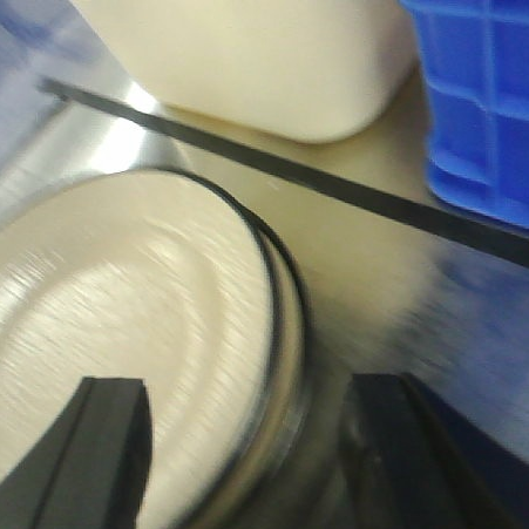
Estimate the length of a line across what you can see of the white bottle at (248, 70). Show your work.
Real span: about 20.4 cm
Edge pixels: (128, 70), (407, 70)
Span in the image = 407 - 128 = 279 px
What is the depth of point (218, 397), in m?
0.262
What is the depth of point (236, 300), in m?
0.277
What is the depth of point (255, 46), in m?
0.331
